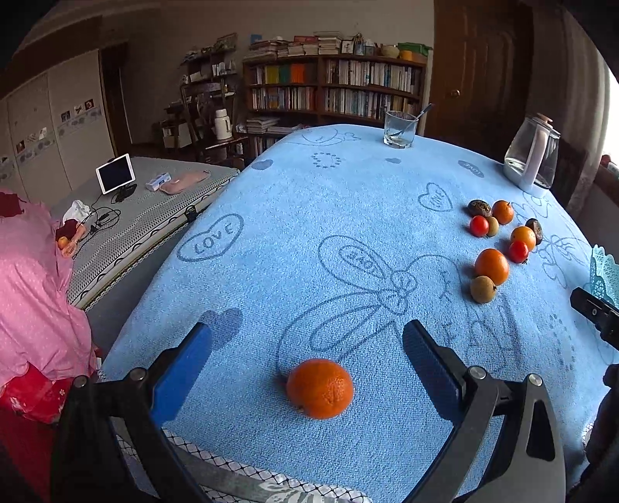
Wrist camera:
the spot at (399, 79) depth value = 130.0 cm.
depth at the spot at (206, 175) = 113.7 cm.
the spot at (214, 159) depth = 175.3 cm.
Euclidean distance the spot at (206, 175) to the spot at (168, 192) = 23.1 cm.
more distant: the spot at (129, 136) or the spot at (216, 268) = The spot at (129, 136).
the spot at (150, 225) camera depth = 83.9 cm.
